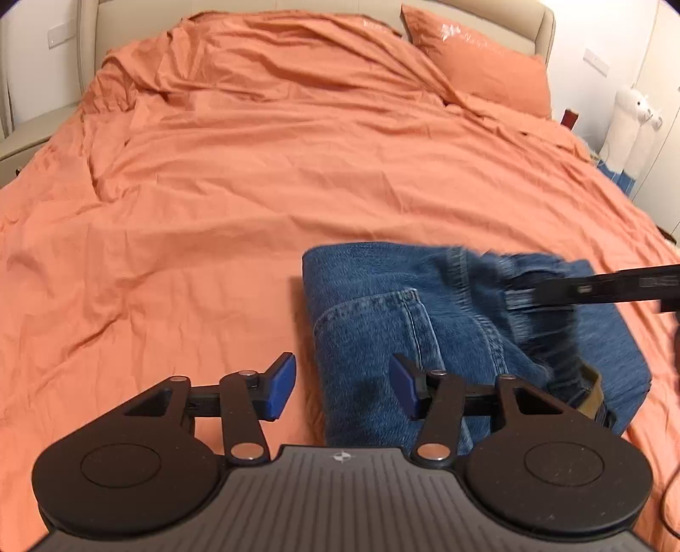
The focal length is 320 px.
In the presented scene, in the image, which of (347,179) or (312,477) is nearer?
(312,477)

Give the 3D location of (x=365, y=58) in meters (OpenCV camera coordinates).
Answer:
(0.070, -0.578, 0.662)

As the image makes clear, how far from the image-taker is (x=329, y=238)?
0.32 m

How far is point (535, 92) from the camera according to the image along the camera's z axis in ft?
2.94

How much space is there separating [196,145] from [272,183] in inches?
6.48

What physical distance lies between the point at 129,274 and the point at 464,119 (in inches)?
30.36

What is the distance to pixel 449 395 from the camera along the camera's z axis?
80 millimetres

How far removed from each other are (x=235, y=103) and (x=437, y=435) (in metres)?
0.63

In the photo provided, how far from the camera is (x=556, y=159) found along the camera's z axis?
64.7cm

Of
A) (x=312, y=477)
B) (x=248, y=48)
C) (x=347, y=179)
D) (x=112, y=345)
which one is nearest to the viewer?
(x=312, y=477)

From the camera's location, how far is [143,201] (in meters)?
0.31

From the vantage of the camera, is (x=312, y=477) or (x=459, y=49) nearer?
(x=312, y=477)

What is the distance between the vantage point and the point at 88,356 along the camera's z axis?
196 millimetres

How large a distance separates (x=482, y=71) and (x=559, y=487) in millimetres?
1176

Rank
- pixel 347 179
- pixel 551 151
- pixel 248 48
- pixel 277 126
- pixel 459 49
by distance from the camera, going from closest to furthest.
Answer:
pixel 347 179, pixel 277 126, pixel 248 48, pixel 551 151, pixel 459 49

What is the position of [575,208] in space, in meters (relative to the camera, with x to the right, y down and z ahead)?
(0.491, -0.154, 0.507)

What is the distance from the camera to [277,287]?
0.28 metres

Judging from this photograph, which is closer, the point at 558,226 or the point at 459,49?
the point at 558,226

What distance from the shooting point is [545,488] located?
4.0 centimetres

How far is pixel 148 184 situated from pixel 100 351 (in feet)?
0.76

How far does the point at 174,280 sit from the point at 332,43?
72.6cm

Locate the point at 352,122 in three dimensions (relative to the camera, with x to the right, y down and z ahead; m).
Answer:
(0.025, -0.289, 0.519)

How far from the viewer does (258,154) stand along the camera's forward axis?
412mm
